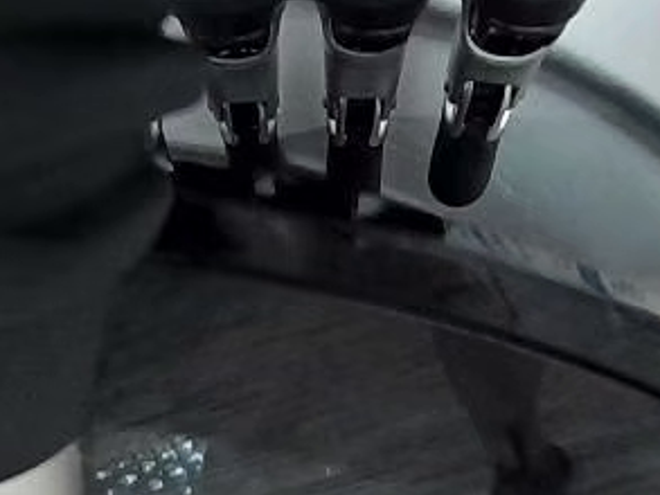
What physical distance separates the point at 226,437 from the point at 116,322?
0.055 metres

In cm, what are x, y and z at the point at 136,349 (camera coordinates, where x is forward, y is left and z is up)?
(15.9, 4.5, -2.3)

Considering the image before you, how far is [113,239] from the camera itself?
0.062 metres

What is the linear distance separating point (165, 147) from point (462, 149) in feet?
0.224

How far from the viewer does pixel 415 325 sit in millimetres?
152

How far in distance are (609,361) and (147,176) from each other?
106 millimetres

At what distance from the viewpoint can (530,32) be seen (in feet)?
0.393

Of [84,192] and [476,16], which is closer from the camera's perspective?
[84,192]

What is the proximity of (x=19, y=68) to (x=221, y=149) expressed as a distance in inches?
4.08

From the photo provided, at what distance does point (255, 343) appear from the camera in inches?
6.35

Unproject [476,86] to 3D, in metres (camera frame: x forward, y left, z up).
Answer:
(0.147, -0.028, 0.030)

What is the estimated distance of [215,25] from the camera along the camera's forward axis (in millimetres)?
122

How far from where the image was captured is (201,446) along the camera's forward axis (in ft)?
0.616

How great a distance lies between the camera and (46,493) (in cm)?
6.7

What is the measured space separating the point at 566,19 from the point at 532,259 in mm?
40

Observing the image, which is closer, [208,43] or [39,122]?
[39,122]

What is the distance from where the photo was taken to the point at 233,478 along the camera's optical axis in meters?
0.193

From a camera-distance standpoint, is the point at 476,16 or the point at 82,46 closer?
the point at 82,46

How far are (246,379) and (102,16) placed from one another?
12.7 cm

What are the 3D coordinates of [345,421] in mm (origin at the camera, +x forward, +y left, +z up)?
(178, -4, -45)

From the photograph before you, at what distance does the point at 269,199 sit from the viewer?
0.140 meters
